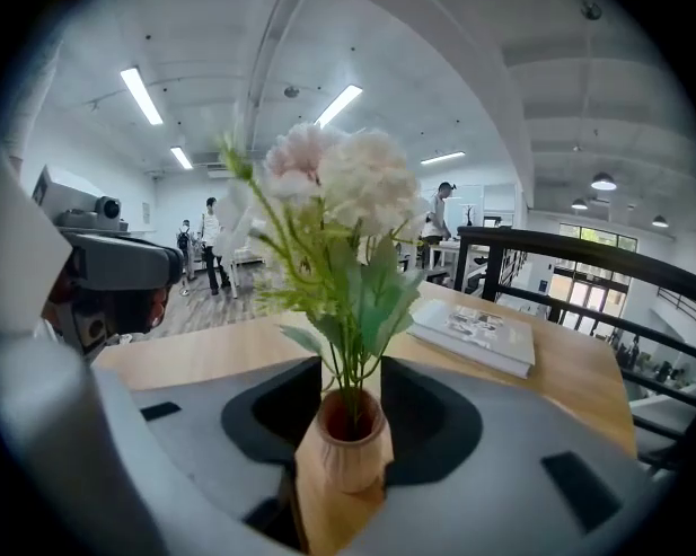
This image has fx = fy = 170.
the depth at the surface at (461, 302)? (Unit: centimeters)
50.2 centimeters
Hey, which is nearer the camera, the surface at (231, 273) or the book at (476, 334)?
The book at (476, 334)
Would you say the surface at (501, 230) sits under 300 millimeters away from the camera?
No
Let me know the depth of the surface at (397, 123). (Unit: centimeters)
315.4 centimeters
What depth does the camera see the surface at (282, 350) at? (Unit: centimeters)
33.2 centimeters
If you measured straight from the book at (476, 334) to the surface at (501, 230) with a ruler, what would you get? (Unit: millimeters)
490 millimeters
